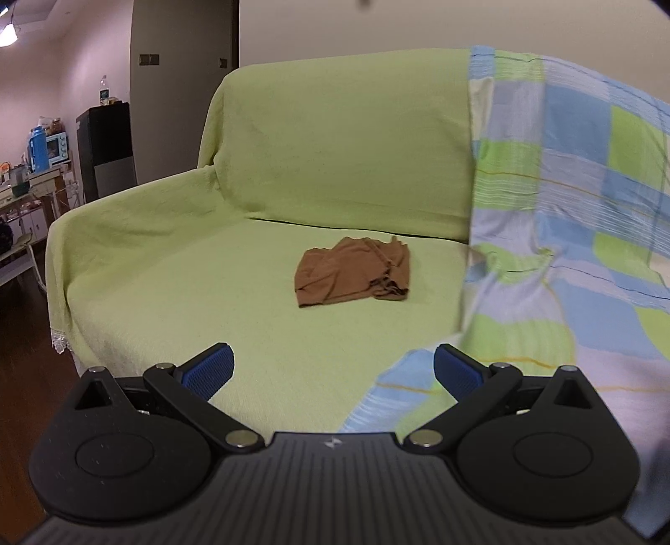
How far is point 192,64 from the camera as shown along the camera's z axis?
1748mm

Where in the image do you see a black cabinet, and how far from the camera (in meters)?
[107,151], 1.458 meters

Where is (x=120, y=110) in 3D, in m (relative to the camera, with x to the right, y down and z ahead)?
(-1.368, -1.036, 1.439)

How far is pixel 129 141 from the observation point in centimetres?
157.2

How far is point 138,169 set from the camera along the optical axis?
66.74 inches

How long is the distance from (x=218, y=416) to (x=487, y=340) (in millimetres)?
255

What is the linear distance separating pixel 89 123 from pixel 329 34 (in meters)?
1.521

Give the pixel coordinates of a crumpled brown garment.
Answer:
(354,273)

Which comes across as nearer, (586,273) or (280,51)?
(586,273)

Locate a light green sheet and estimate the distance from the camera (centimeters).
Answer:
(189, 294), 50.6 centimeters

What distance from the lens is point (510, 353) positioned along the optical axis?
238 mm

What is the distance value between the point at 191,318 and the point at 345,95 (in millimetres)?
598

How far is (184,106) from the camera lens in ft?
6.002

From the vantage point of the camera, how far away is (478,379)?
0.094 meters

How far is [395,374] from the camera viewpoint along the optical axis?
1.024 ft

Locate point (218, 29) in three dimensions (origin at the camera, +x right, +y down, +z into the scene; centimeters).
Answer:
(-93.0, -192.6, 178.8)

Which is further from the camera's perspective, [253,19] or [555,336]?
[253,19]

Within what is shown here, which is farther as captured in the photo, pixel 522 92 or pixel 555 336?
pixel 522 92

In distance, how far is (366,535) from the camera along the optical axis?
3.6 centimetres

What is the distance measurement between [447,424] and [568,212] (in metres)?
0.668
